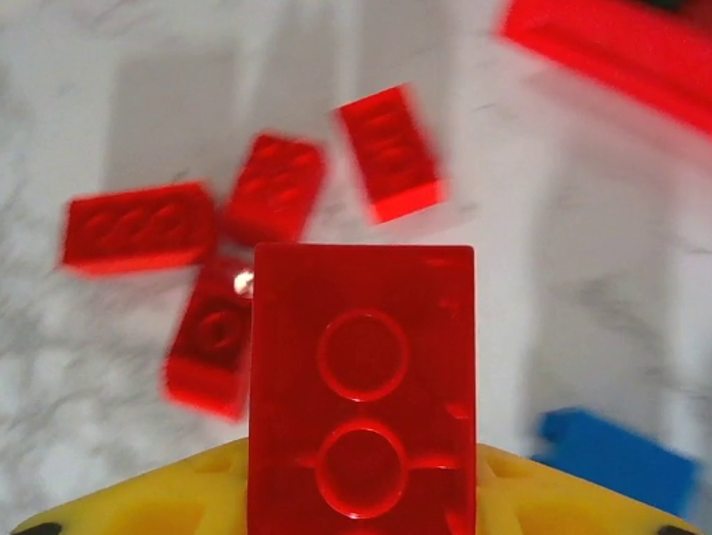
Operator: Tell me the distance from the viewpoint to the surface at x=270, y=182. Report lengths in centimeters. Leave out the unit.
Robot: 21.9
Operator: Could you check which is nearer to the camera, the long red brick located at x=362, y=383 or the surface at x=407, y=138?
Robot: long red brick located at x=362, y=383
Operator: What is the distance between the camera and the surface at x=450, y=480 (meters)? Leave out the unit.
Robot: 0.066
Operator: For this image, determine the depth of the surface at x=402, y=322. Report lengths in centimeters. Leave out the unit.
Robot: 6.8
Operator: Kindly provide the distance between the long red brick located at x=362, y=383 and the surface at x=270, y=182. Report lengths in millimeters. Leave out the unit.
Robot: 163
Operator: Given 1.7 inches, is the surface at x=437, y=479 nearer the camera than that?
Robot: No
